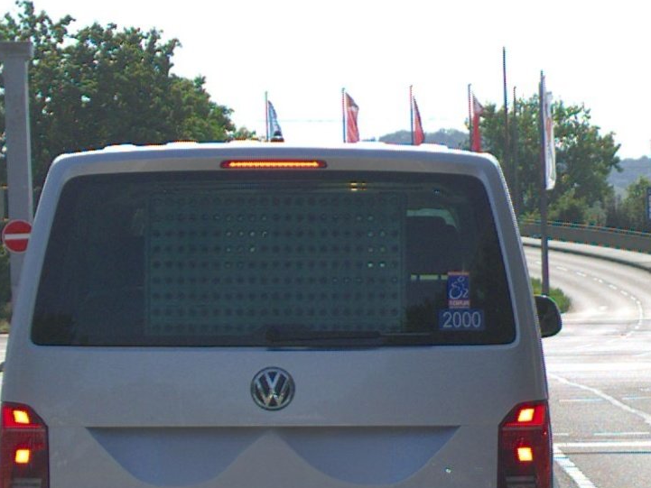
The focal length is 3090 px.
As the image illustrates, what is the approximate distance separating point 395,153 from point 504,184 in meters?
0.48

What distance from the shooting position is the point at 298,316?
983 centimetres

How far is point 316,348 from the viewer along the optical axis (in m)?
9.83

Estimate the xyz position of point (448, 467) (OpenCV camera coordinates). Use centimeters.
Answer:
(39, 70, 977)

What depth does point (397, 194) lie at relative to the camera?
9906 millimetres

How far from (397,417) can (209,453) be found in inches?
25.1

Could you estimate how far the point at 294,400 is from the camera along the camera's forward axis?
9621 millimetres

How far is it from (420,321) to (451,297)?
126 millimetres

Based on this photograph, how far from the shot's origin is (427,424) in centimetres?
979

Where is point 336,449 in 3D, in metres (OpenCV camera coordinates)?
(0.03, 0.65, 9.83)

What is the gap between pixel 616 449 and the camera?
83.2 ft

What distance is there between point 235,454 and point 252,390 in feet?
0.72

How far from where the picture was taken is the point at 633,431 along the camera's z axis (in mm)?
27688

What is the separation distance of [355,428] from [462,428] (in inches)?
15.4

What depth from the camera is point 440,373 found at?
9809mm

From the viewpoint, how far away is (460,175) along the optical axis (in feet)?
32.8

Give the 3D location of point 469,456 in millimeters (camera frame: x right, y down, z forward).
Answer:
(453, 668, 9764)
